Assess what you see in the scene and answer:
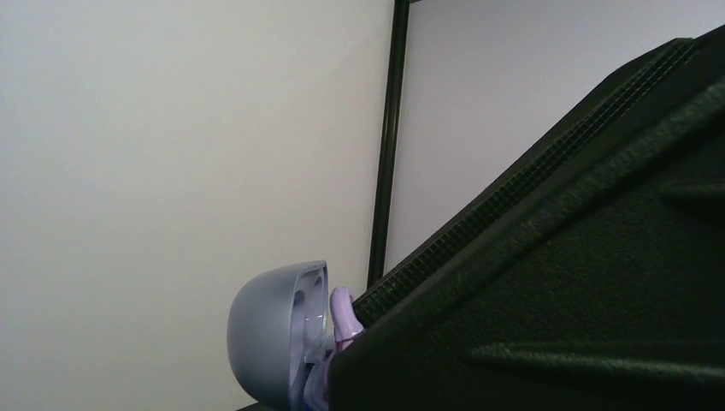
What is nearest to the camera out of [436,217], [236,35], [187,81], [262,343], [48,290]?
[262,343]

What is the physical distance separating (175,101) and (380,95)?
477 millimetres

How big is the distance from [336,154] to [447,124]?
0.254 m

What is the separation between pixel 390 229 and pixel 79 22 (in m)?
0.686

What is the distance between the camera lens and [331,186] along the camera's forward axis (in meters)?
0.810

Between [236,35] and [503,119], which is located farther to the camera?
[503,119]

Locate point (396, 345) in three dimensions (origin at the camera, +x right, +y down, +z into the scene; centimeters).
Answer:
(0.5, 2.2, 6.0)

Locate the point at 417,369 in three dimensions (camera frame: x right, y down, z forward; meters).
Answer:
(0.008, 0.026, 0.059)

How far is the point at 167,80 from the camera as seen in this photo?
55.1 centimetres

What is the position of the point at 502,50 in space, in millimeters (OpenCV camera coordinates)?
(274, -318, 742)

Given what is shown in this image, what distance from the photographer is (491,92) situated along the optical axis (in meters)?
0.758

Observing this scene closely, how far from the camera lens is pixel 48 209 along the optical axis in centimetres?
47.0

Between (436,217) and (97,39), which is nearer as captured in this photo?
(97,39)

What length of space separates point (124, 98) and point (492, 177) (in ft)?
2.120

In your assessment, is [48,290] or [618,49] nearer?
[48,290]

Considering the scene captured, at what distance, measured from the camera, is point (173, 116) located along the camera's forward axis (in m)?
0.563

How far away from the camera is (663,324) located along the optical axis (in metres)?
0.050

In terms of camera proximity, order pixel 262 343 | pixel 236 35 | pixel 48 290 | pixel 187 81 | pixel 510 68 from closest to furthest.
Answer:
pixel 262 343, pixel 48 290, pixel 187 81, pixel 236 35, pixel 510 68

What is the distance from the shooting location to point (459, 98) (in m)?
0.803

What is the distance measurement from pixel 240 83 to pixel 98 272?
0.363m

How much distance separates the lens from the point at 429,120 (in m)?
0.853

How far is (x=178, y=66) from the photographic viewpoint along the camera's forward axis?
1.836 feet

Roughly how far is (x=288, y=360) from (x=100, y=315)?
23.42 inches
